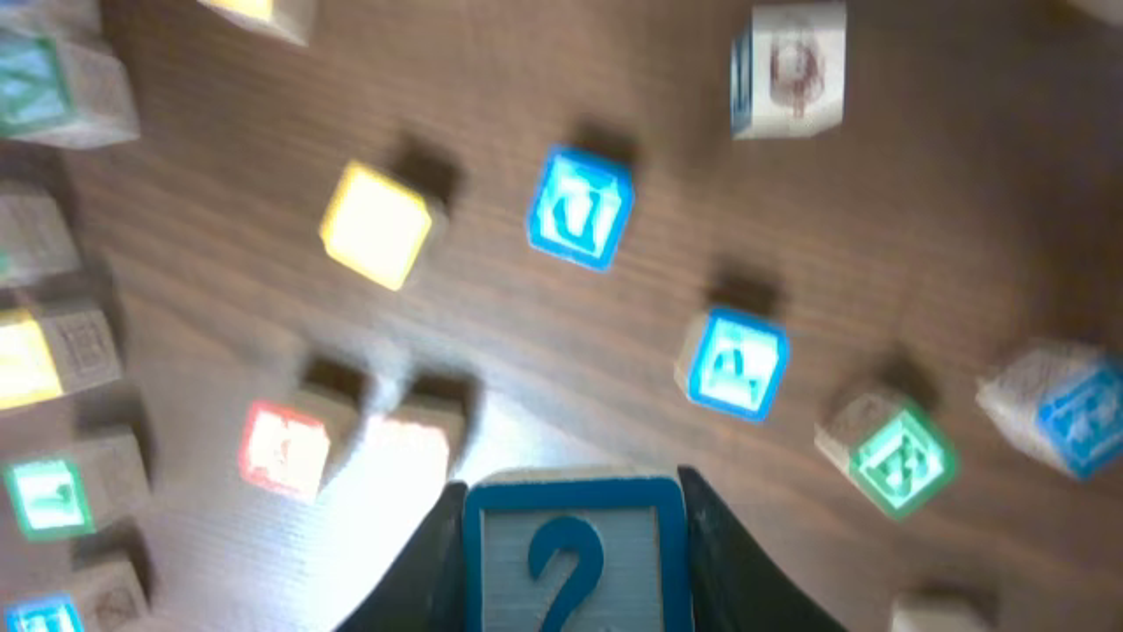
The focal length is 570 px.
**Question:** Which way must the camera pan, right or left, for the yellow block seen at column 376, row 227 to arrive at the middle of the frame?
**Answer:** Left

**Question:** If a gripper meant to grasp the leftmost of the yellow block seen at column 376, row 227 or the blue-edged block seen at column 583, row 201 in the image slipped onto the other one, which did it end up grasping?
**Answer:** The blue-edged block

